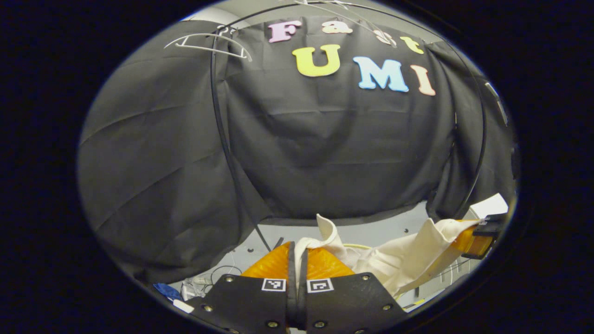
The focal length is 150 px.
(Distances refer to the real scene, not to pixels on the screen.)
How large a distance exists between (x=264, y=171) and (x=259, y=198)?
29.6 centimetres

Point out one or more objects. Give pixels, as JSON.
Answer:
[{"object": "thin black metal rack", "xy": [218, 116]}, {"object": "cream-coloured cloth garment", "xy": [398, 260]}]

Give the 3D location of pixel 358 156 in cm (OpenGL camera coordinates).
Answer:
(39.7, 9.7, -90.0)

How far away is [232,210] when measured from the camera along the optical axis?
0.98 m

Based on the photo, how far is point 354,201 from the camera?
1053mm

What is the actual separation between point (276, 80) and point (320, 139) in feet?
1.78

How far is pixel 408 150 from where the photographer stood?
0.84m

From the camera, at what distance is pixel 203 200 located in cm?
77.4

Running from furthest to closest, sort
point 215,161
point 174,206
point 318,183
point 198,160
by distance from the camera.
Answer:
point 318,183 → point 215,161 → point 198,160 → point 174,206

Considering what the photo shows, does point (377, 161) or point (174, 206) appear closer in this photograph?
point (174, 206)

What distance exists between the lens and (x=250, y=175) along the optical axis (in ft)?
3.40

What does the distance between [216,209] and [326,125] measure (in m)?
0.94

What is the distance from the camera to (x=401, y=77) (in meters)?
0.67

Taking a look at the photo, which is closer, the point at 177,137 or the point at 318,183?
the point at 177,137

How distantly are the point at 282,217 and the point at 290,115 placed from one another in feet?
2.99

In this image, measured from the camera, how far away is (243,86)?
0.83m

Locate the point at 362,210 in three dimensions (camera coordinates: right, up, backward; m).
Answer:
(0.547, -0.383, -1.103)

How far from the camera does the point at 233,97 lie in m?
0.86
